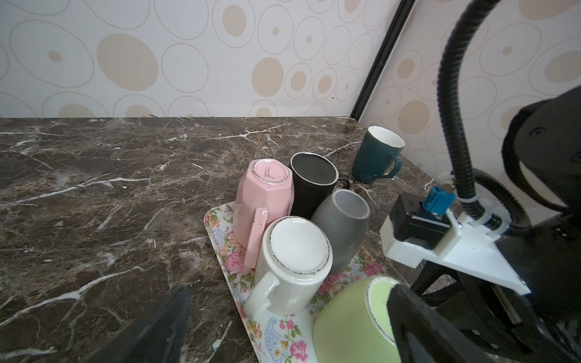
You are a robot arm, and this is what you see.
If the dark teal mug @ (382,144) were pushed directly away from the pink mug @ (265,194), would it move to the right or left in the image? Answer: Right
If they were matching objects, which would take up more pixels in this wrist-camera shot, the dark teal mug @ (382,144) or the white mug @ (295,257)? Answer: The white mug
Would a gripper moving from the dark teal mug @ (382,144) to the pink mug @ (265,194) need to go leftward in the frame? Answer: Yes
